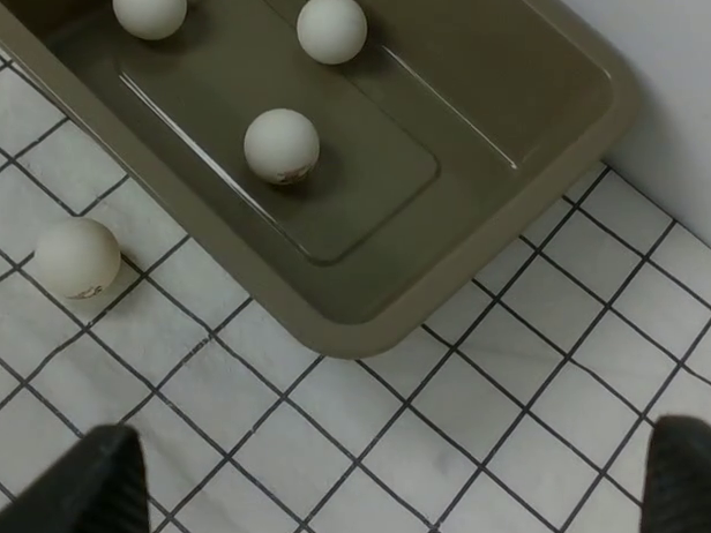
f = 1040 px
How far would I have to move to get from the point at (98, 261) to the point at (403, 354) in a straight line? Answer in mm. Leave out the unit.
159

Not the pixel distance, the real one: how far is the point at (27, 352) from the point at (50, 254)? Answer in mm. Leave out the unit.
50

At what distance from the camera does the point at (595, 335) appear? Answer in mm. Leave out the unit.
559

